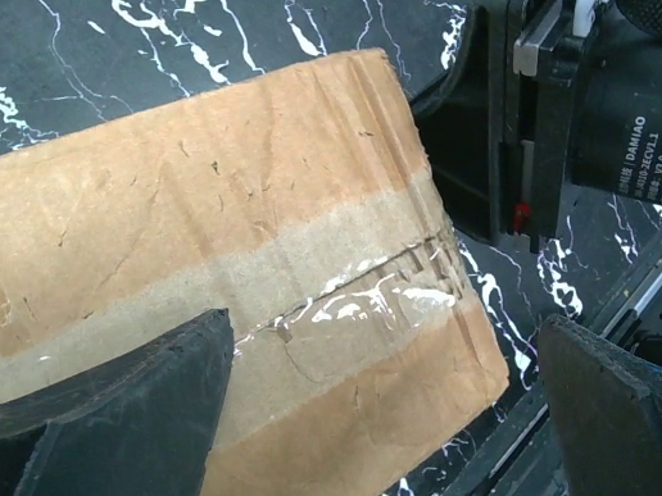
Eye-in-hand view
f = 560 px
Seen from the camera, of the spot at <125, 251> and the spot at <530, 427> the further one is the spot at <530, 427>.
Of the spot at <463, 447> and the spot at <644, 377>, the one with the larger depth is the spot at <463, 447>.
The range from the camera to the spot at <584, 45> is 5.6 in.
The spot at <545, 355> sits 5.4 in from the camera.
